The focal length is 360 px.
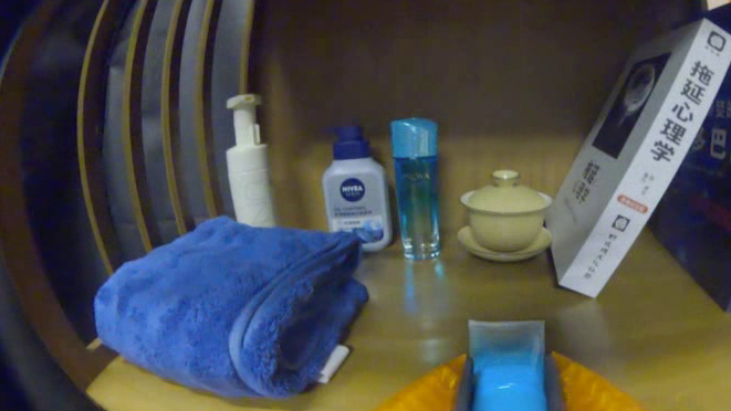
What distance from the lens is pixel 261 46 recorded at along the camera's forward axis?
1.278 feet

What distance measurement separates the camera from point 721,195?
0.163 metres

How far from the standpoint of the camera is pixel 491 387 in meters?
0.116

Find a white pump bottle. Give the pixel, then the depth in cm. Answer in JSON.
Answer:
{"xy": [248, 162], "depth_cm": 33.1}

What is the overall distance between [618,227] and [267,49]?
0.424 metres

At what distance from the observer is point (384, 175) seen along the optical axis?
13.35 inches

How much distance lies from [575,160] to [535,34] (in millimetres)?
163

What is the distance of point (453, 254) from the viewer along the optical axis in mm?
323

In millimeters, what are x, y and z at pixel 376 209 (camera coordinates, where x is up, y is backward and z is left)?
(-4, -341, -10)

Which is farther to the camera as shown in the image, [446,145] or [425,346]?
[446,145]

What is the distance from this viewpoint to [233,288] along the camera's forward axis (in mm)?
180

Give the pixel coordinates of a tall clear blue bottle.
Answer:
(417, 185)

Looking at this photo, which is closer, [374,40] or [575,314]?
[575,314]

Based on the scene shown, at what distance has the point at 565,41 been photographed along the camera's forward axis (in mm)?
300

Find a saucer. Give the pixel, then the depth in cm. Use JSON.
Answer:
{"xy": [507, 254], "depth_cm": 28.4}

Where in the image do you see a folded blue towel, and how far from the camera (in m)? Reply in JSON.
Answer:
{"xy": [231, 306], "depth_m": 0.164}

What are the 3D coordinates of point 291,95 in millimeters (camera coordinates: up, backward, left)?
(141, -399, 95)

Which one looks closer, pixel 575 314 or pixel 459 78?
pixel 575 314

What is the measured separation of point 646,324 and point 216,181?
39.6 centimetres

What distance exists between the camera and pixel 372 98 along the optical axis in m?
0.376

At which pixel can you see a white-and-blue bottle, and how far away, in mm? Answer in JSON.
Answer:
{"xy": [356, 196], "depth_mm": 338}

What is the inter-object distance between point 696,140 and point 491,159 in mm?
206

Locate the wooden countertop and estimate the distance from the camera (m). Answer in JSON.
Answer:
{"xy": [679, 349], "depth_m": 0.133}
